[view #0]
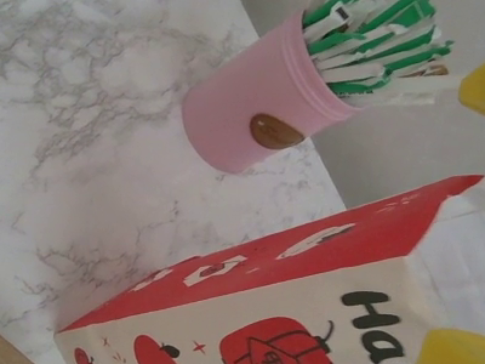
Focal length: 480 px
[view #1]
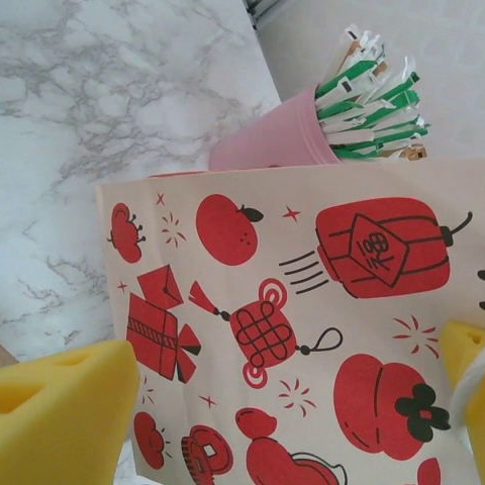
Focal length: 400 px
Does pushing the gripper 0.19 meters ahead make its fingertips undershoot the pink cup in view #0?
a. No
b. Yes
b
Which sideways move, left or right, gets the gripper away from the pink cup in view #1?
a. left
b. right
b
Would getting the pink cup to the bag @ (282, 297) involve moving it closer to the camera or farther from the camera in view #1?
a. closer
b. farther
a
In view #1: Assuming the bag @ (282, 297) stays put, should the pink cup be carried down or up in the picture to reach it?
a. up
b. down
b
